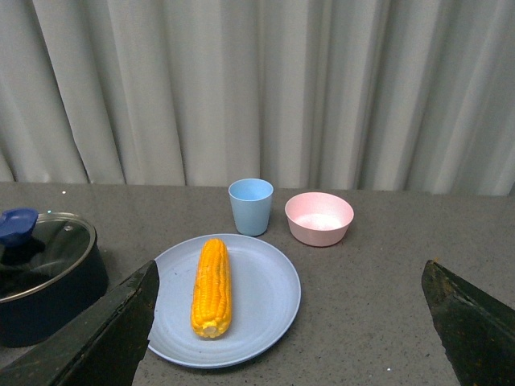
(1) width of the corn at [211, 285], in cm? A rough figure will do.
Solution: 5
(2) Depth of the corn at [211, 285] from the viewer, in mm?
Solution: 406
